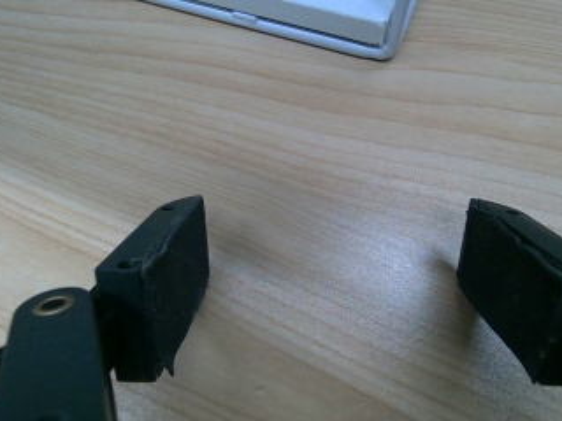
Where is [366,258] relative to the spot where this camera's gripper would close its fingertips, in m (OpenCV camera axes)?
(0.009, 0.007, -0.005)

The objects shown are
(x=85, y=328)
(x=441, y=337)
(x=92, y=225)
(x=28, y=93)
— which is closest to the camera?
(x=85, y=328)

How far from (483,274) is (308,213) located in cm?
5.1

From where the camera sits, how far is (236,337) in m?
0.098

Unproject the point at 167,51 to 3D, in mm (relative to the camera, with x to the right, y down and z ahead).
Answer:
(-44, -61, 150)

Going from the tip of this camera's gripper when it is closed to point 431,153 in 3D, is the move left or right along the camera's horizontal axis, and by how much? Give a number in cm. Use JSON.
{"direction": "right", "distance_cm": 3.4}

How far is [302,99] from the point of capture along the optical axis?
13.5 cm

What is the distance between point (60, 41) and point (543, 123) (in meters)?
0.184

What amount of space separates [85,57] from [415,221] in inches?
5.36

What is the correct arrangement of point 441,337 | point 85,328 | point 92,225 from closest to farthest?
point 85,328
point 441,337
point 92,225

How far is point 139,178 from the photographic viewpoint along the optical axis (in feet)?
0.403

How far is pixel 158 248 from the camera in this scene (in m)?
0.069

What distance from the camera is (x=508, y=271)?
0.072 m

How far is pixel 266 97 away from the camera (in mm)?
136

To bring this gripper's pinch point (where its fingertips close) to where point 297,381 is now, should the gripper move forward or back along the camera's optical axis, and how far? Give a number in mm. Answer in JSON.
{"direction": "back", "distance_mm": 19}

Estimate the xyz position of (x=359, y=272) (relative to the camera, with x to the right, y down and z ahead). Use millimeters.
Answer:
(22, 17, 105)

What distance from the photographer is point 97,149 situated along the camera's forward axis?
129 mm

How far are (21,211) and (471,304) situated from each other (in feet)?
0.433

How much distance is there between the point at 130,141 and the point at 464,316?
115 mm

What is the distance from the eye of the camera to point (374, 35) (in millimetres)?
133

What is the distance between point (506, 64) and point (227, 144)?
11.0cm

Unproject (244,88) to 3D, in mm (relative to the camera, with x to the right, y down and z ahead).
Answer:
(-13, -44, 139)

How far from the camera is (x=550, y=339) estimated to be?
6.2 cm

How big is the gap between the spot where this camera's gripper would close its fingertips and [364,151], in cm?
3.1

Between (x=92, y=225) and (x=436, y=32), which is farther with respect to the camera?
(x=436, y=32)

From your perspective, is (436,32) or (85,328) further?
(436,32)
